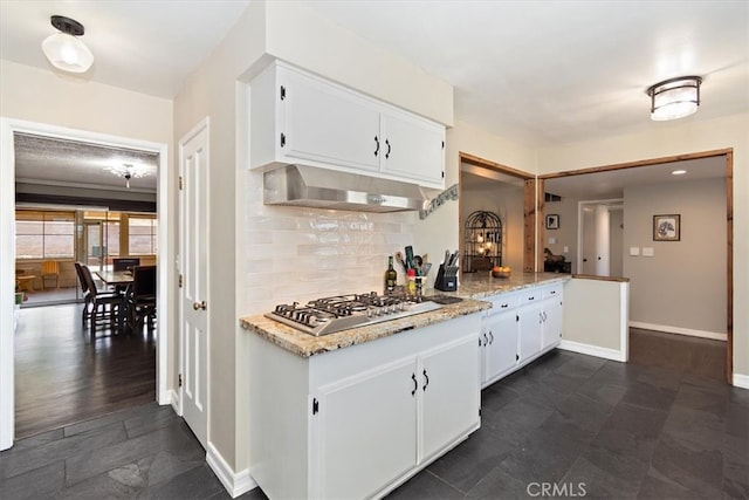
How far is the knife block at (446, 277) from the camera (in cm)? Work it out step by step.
Edge pixels: (443, 263), (443, 291)
True span ≈ 23.8 cm
Span in the image = 291 - 263 = 28 px
Focal length ≈ 350 px
Depth = focal length × true span / span in the image = 350 × 23.8 / 28 = 297.5 cm
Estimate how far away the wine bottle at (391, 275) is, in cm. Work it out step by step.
Edge pixels: (391, 255), (390, 294)
True span ≈ 28.1 cm
Span in the image = √((391 - 390)² + (294 - 255)²) = 39 px
Depth = focal length × true span / span in the image = 350 × 28.1 / 39 = 252.2 cm
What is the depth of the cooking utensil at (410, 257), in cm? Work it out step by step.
Edge pixels: (408, 245), (411, 267)
True span ≈ 17.8 cm
Span in the image = √((411 - 408)² + (267 - 245)²) = 22 px
Depth = focal length × true span / span in the image = 350 × 17.8 / 22 = 283.2 cm
